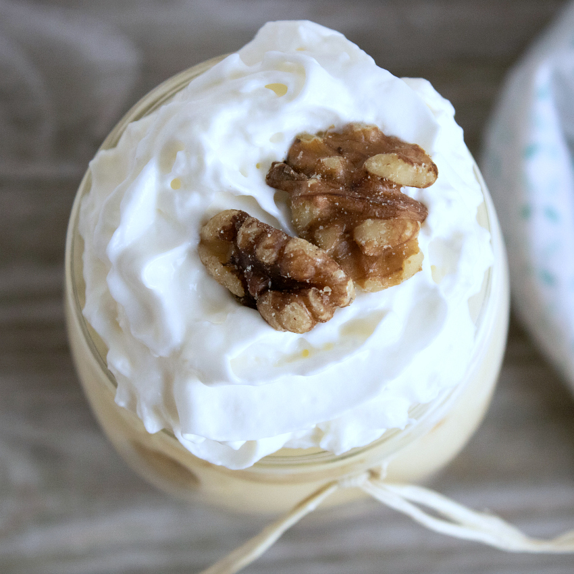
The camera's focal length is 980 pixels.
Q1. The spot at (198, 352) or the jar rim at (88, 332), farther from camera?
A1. jar rim at (88, 332)

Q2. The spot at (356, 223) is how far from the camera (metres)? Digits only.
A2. 0.158

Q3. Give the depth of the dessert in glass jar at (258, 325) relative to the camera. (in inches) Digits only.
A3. 6.1

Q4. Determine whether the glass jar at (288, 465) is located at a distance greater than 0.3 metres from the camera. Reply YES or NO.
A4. NO.

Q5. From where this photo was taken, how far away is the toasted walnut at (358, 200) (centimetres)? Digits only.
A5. 15.8

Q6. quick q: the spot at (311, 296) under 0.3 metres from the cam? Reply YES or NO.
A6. YES.

